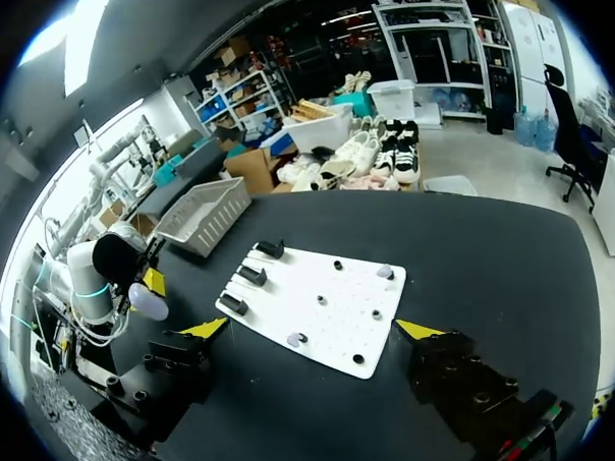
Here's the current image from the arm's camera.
Of pixel (x=239, y=217) and pixel (x=352, y=145), which has the smaller depth?
Pixel (x=239, y=217).
Of pixel (x=354, y=320) and pixel (x=333, y=131), which has the smaller depth?
Pixel (x=354, y=320).
Of pixel (x=296, y=155) and pixel (x=275, y=126), which has the smaller depth?
Pixel (x=296, y=155).
What's the straight distance from pixel (x=352, y=145) over to pixel (x=453, y=192) in centimeters?
90 cm.
